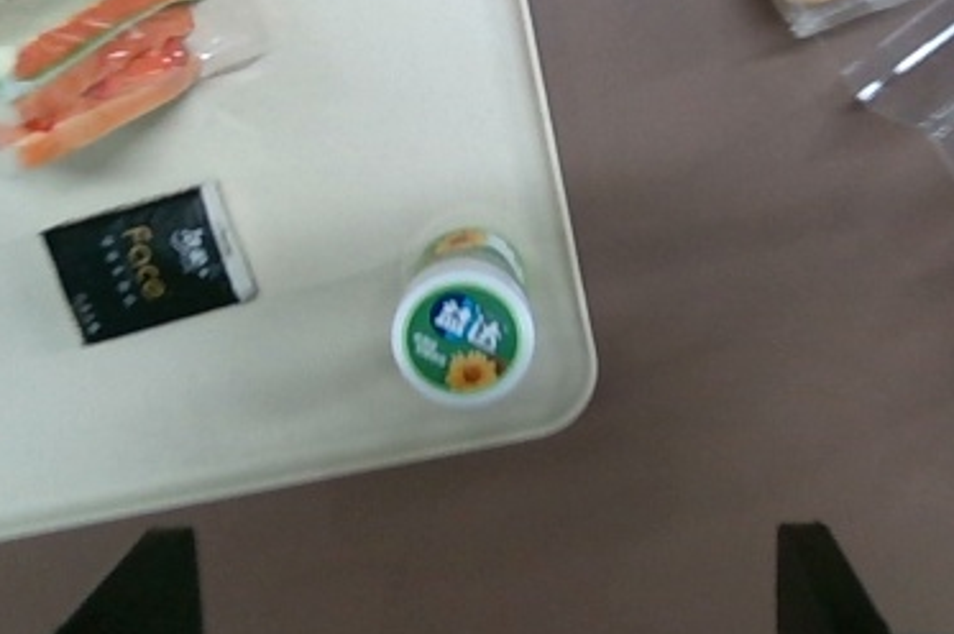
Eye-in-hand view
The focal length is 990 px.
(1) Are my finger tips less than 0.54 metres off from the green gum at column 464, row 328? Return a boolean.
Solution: true
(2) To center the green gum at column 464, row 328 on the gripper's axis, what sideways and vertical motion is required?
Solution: 0.027 metres to the left; 0.025 metres down
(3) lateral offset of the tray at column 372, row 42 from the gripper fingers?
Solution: 0.074 metres to the left
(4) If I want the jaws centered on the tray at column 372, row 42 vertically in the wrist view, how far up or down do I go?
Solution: 0.084 metres up
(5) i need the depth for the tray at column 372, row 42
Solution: 0.434 metres
